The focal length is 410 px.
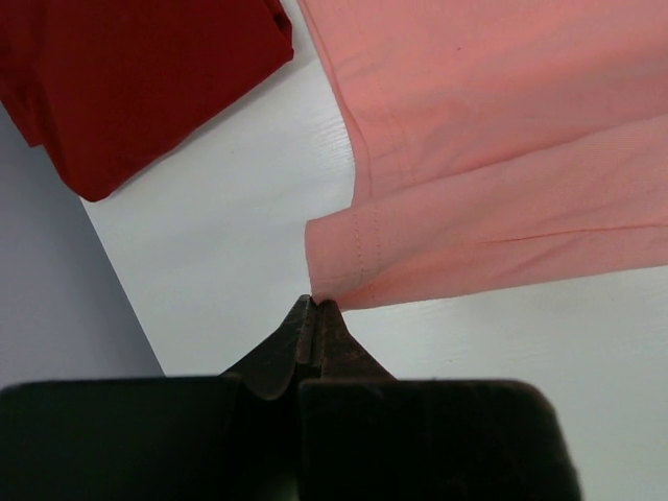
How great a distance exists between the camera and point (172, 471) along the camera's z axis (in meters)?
0.03

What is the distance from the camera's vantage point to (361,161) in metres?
0.27

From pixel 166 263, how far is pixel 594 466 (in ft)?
1.19

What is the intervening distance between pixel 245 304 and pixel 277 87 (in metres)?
0.17

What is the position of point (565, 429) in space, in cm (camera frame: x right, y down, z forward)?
(16.2, 12.3, 28.6)

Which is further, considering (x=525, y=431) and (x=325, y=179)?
(x=325, y=179)

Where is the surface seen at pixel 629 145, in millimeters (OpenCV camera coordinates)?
(152, -58, 210)

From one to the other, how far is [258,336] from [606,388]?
0.839 feet

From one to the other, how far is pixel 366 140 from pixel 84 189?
21.8 cm

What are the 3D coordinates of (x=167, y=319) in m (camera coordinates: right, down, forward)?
(-0.151, 0.057, 0.363)

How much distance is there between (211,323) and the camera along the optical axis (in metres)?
0.35

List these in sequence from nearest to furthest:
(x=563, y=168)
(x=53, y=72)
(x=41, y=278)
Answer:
1. (x=563, y=168)
2. (x=53, y=72)
3. (x=41, y=278)

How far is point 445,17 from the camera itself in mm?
225

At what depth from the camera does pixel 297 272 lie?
31.0cm

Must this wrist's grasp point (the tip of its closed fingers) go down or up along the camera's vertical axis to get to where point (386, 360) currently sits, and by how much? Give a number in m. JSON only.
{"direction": "down", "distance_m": 0.063}

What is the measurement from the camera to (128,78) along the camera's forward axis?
26.4cm

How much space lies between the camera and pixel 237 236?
31.5 cm

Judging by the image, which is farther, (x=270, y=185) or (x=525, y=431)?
(x=270, y=185)

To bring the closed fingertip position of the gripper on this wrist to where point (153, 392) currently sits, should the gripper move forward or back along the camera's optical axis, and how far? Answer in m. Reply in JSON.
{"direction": "back", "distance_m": 0.116}

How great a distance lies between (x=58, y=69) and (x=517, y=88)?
297 mm

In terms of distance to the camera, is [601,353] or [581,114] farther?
[601,353]

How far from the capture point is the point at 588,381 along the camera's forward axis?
0.27 metres

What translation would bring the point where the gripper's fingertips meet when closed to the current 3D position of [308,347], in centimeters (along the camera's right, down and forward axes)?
(-0.1, 0.5, -5.5)

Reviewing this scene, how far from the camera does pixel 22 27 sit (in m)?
0.28

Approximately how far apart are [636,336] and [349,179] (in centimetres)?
20.8

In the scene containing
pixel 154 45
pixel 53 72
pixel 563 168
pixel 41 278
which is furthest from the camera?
pixel 41 278

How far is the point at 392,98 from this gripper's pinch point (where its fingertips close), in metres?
0.15
